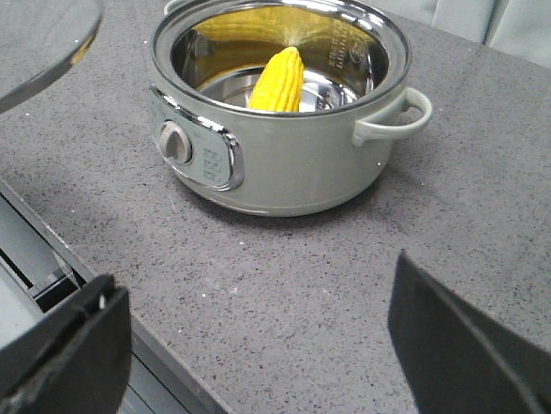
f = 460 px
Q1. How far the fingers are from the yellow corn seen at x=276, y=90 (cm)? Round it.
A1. 35 centimeters.

